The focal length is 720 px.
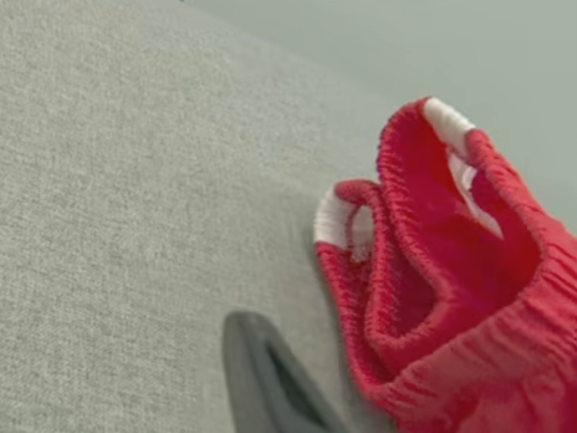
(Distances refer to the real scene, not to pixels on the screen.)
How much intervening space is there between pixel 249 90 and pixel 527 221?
16.5cm

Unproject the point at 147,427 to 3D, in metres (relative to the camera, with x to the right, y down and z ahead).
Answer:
(-0.032, 0.051, 0.170)

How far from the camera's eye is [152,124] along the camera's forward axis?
27.0 cm

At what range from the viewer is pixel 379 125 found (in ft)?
1.344

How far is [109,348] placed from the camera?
0.179m

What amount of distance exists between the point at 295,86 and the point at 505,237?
18.3 centimetres

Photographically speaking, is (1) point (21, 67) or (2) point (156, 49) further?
(2) point (156, 49)

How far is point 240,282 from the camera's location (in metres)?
0.231

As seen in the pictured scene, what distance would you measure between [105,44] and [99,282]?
13.9 centimetres

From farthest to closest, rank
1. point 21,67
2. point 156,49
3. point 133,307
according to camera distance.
point 156,49
point 21,67
point 133,307

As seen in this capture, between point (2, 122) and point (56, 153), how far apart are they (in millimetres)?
20

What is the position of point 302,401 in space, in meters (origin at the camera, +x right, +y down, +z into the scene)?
(0.002, 0.023, 0.092)

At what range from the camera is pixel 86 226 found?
0.674 ft

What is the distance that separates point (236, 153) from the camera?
0.949 feet

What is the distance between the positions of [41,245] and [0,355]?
0.041 meters

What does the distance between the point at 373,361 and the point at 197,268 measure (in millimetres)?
59

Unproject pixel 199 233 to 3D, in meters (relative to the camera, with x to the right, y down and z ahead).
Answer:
(-0.028, 0.005, 0.237)

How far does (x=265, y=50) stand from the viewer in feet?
1.378

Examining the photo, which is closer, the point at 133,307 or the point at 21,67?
the point at 133,307

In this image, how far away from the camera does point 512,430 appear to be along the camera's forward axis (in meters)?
0.210

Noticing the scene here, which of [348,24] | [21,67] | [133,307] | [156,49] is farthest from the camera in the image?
[348,24]

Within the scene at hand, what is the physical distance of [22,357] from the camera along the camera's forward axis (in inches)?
6.32
